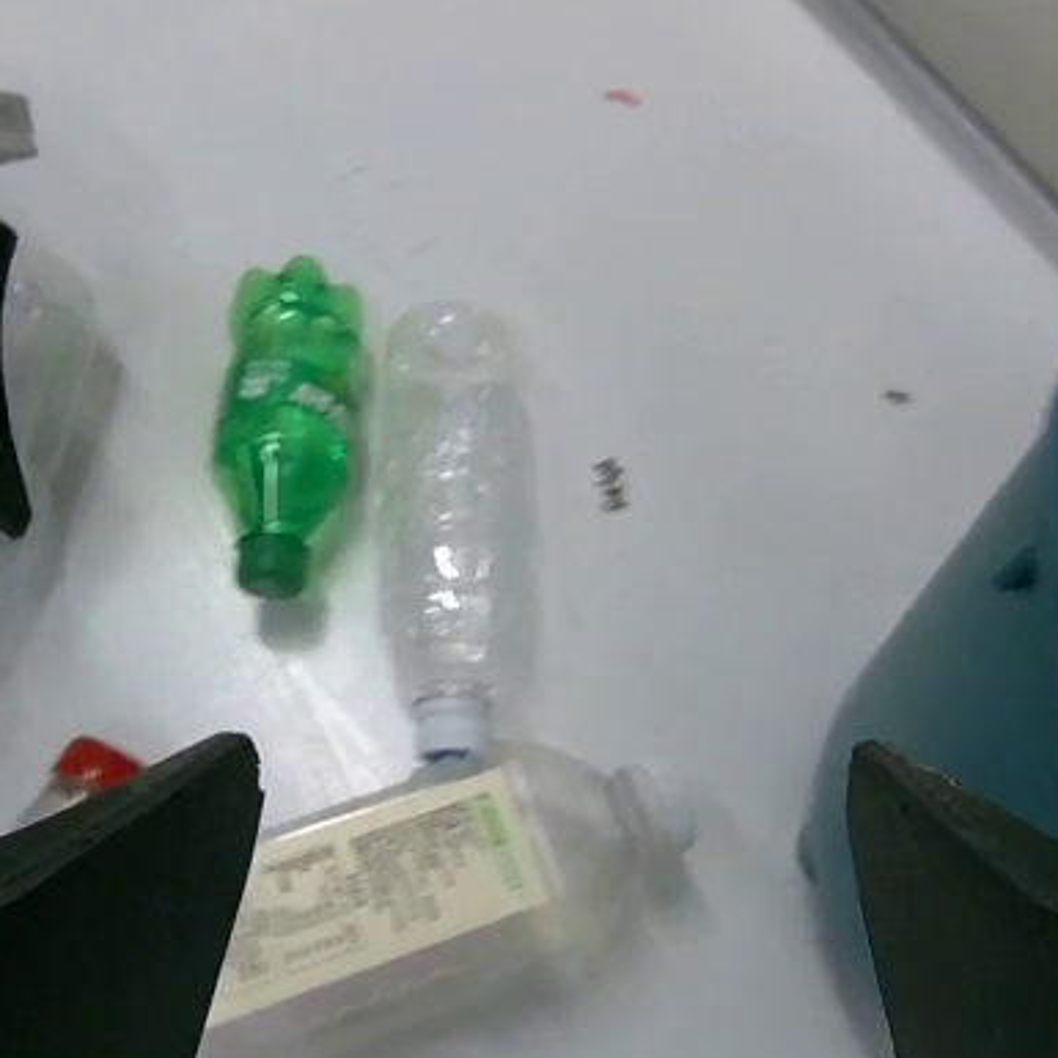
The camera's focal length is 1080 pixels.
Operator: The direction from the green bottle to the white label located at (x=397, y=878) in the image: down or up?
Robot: Down.
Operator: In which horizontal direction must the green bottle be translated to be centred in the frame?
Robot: Right.
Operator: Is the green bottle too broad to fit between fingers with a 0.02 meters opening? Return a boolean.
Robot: True
